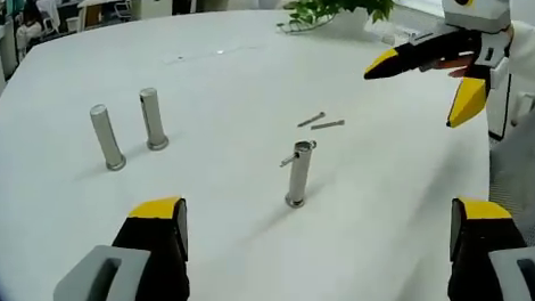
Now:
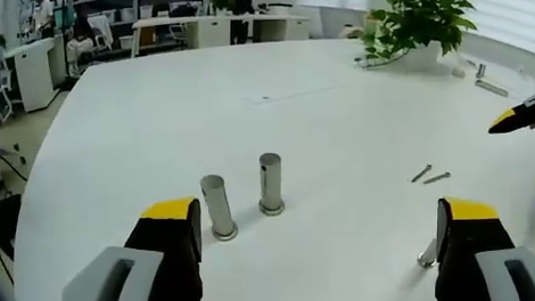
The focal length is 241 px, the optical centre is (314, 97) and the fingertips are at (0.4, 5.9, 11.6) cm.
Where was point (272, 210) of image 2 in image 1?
[156, 145]
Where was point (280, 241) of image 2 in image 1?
[160, 172]
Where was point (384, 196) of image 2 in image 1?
[264, 137]
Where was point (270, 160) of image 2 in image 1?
[147, 93]
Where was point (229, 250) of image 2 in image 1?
[115, 179]
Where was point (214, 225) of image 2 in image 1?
[106, 159]
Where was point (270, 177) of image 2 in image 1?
[148, 109]
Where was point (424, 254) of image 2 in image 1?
[290, 193]
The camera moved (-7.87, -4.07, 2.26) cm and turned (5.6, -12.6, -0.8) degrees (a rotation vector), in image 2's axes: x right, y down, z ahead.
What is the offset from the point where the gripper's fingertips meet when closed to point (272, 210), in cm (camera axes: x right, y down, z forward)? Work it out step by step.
Match in image 1: (156, 145)
Lens distortion: too large to triangulate
Estimated depth ≈ 22.0 cm
Right of the camera ≈ -4.2 cm
Down from the camera ≈ 11.3 cm
Offset = (right, down, depth) - fingertips = (-4.2, 11.3, 22.0) - (0.4, 5.9, 11.6) = (-4.6, 5.4, 10.4) cm
Is that point where the fingertips would close? no
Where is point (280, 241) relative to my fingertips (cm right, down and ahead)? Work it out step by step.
Match in image 1: (160, 172)
Lens distortion: too large to triangulate
Estimated depth ≈ 19.0 cm
Right of the camera ≈ -3.1 cm
Down from the camera ≈ 13.1 cm
Offset = (right, down, depth) - fingertips = (-3.1, 13.1, 19.0) - (0.4, 5.9, 11.6) = (-3.5, 7.2, 7.4) cm
Is that point where the fingertips would close? no
